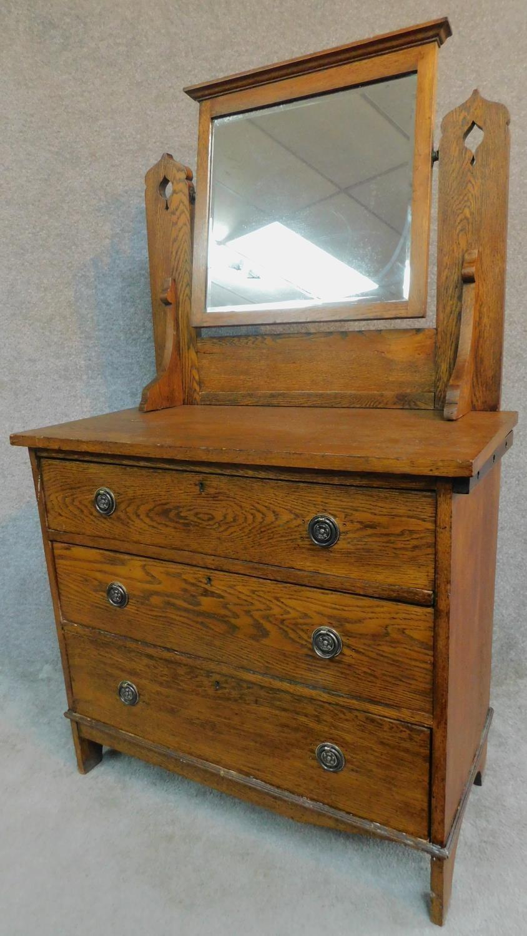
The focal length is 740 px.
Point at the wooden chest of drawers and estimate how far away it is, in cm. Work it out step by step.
Location: (280, 621)
Opposite edges: (40, 516), (489, 714)
Span in pixels = √((489 − 40)² + (714 − 516)²) = 491 px
Real span ≈ 95.4 cm
Depth = focal length × real span ÷ span in pixels = 740 × 95.4 ÷ 491 = 143.8 cm
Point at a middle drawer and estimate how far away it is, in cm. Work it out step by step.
Location: (258, 624)
Opposite edges: (59, 576), (429, 666)
Span in pixels = √((429 − 59)² + (666 − 576)²) = 381 px
Real span ≈ 73.9 cm
Depth = focal length × real span ÷ span in pixels = 740 × 73.9 ÷ 381 = 143.5 cm
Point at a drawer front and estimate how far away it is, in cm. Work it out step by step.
Location: (251, 518)
Opposite edges: (46, 492), (433, 543)
Span in pixels = √((433 − 46)² + (543 − 492)²) = 390 px
Real span ≈ 73.0 cm
Depth = focal length × real span ÷ span in pixels = 740 × 73.0 ÷ 390 = 138.5 cm
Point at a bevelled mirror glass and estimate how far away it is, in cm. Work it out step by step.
Location: (313, 200)
Opposite edges: (228, 311), (414, 73)
Span in pixels = √((414 − 228)² + (311 − 73)²) = 302 px
Real span ≈ 67.4 cm
Depth = focal length × real span ÷ span in pixels = 740 × 67.4 ÷ 302 = 165.2 cm
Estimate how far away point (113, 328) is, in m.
2.191
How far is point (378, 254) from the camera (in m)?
1.585
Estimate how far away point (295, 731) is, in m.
1.458
